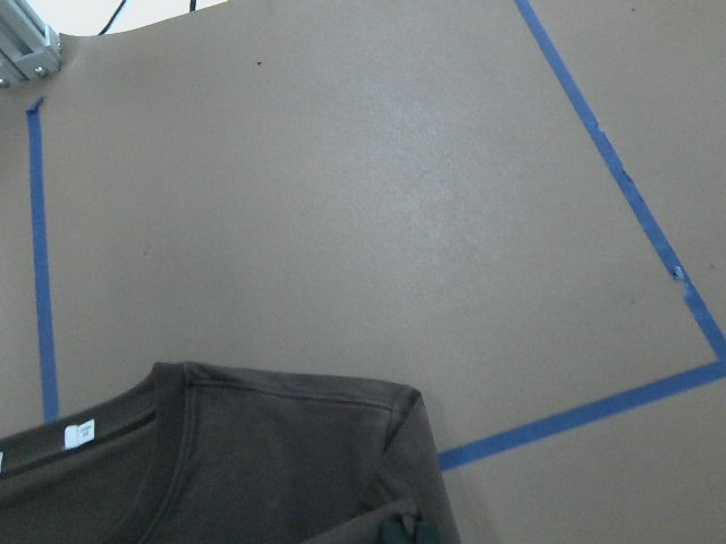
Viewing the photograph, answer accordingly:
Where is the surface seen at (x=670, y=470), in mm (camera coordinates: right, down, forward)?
(165, 108, 282)

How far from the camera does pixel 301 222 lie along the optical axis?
0.361 meters

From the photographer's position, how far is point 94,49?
43.9 cm

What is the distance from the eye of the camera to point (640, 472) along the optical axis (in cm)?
28.3

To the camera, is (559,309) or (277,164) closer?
(559,309)

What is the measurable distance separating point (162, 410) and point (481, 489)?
0.192 m

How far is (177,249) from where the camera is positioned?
1.183 ft

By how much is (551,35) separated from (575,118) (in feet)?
0.258

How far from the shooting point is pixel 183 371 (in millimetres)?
326

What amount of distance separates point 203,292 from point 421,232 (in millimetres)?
150

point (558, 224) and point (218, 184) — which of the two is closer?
point (558, 224)

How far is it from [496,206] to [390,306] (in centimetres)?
9.9

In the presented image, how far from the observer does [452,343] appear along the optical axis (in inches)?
12.58

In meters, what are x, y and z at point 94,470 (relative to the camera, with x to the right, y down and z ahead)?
(-0.158, 0.118, 0.307)

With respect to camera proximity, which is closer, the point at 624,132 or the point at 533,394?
the point at 533,394

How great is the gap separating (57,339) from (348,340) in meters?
0.191

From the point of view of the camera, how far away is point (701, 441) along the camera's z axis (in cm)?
28.6

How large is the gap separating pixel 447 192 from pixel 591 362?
0.465ft

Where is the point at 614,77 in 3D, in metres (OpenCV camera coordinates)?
(0.182, -0.141, 0.382)

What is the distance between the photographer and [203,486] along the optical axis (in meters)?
0.299

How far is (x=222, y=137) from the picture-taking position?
1.292 feet

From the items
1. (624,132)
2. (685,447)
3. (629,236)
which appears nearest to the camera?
(685,447)

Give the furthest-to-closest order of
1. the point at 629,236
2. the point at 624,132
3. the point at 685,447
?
1. the point at 624,132
2. the point at 629,236
3. the point at 685,447
